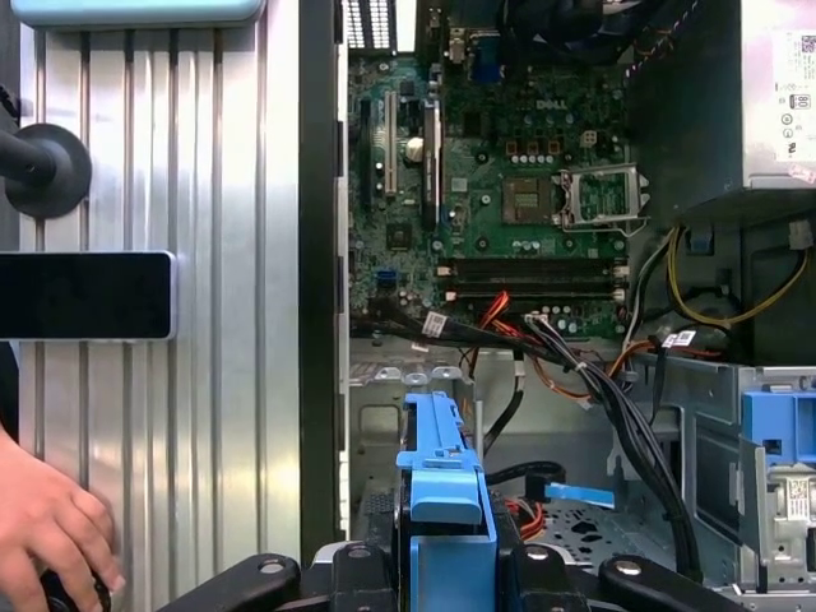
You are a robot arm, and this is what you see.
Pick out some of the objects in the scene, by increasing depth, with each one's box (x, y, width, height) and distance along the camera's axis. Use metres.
- black cable bundle: [486, 460, 80, 26], 0.304 m
- black cable bundle: [649, 343, 19, 84], 0.363 m
- black cable bundle: [483, 351, 41, 104], 0.392 m
- green motherboard: [349, 56, 281, 283], 0.434 m
- black smartphone: [0, 251, 177, 89], 0.441 m

